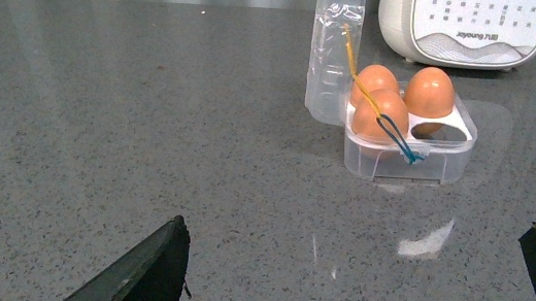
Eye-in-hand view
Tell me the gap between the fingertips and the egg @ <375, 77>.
Roughly 24.1 cm
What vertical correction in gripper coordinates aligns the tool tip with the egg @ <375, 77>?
4.8 cm down
